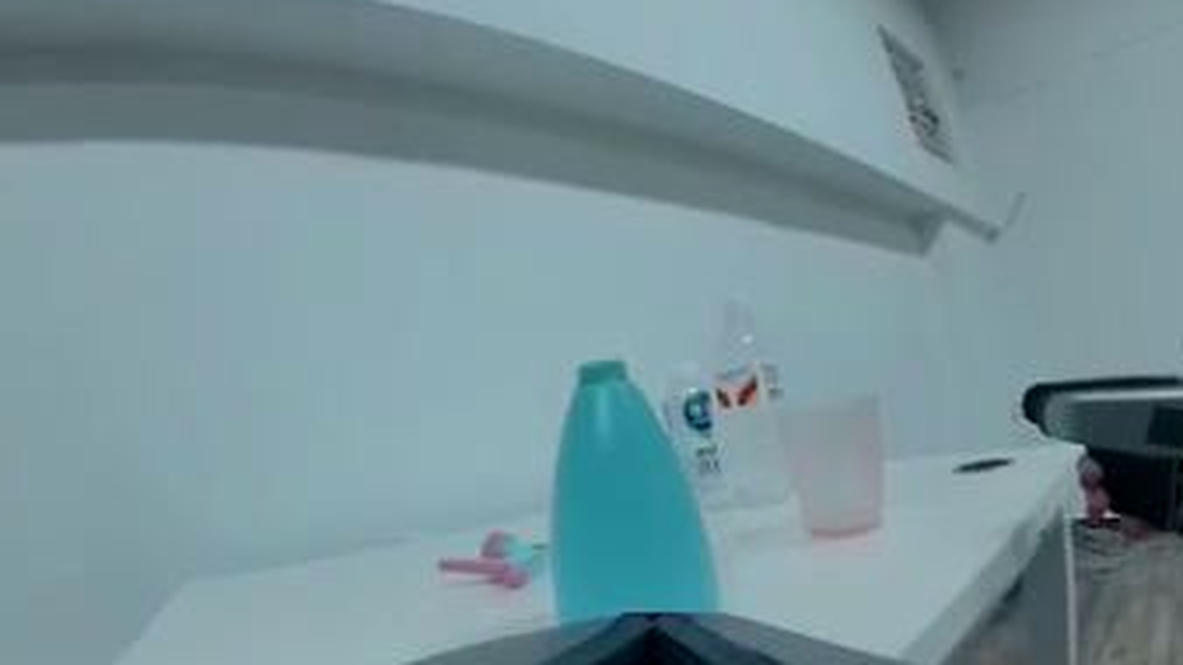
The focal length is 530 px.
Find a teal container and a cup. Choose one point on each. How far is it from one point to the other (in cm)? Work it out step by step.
Teal container: pixel (631, 544), depth ≈ 22.9 cm
Cup: pixel (834, 449), depth ≈ 35.7 cm
Gap in the image plane ≈ 14.1 cm
Depth gap = 35.7 − 22.9 = 12.8 cm
Straight-line distance = √(gap in the image plane² + depth gap²) = √(14.1² + 12.8²) = 19.0 cm
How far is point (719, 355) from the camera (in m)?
0.580
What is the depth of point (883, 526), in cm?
37.1
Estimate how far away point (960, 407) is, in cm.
181.1
